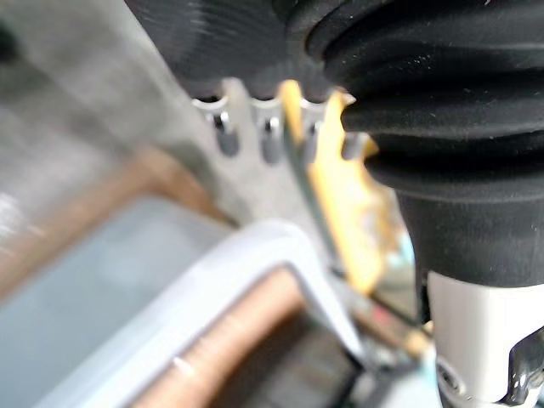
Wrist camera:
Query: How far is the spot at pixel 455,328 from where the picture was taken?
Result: 6.4cm
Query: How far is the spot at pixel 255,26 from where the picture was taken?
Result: 7.6cm
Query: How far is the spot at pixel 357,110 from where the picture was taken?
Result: 6.1cm
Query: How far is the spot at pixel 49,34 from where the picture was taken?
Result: 40.9cm
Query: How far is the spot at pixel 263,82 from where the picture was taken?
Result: 10.3cm
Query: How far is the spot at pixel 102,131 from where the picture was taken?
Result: 50.5cm
